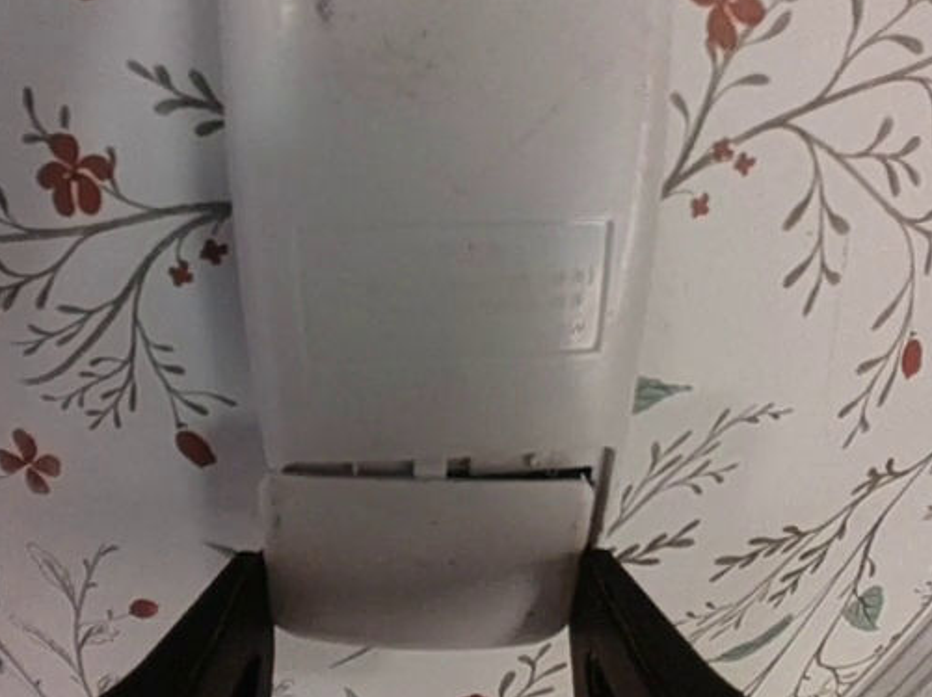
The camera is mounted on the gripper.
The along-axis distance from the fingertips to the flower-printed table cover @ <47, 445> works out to 1.4 cm.
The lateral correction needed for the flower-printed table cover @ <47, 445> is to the left.
